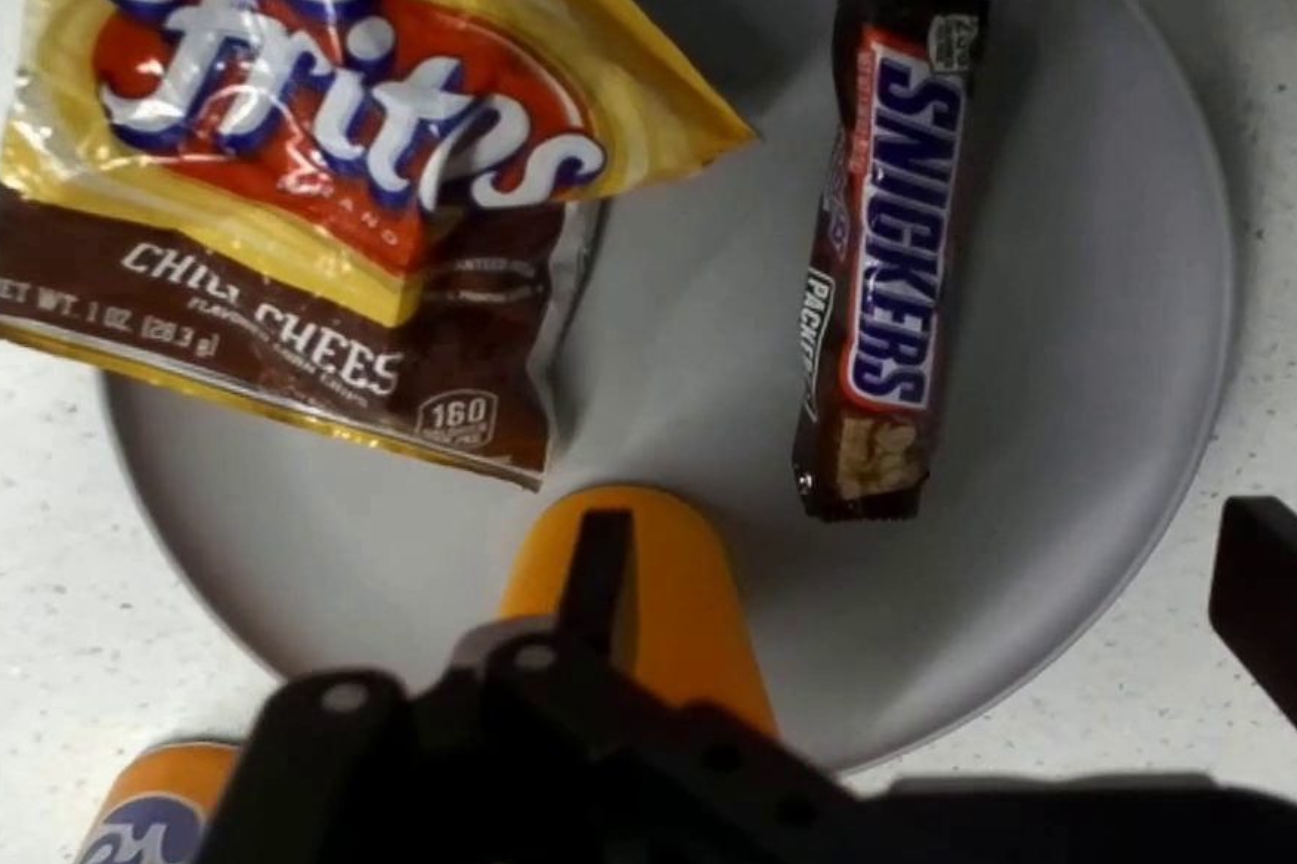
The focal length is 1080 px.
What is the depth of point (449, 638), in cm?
30.1
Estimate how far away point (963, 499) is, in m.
0.293
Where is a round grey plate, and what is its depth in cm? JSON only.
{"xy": [341, 544], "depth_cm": 28.3}
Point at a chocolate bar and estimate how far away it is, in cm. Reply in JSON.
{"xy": [913, 5], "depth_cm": 20.6}
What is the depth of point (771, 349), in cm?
26.6
